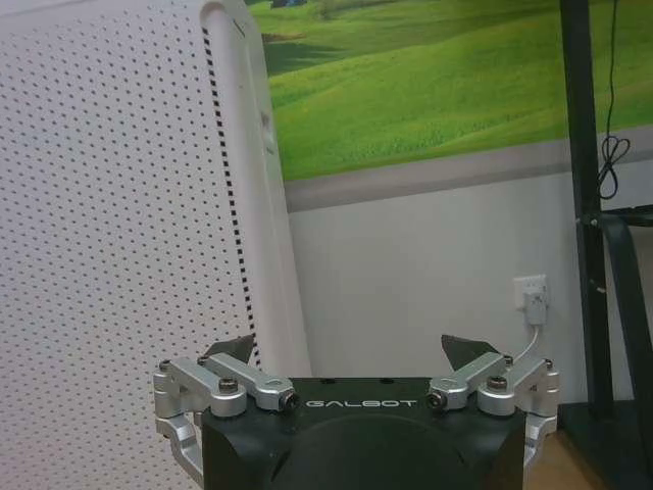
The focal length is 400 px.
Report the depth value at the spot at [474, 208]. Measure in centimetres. 106 cm.
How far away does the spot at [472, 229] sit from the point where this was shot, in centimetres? Its depth is about 106 cm.
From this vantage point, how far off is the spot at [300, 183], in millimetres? 1095 mm or so.
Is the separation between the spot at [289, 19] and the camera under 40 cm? no
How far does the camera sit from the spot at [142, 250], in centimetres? That's 59 cm.
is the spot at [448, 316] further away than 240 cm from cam no
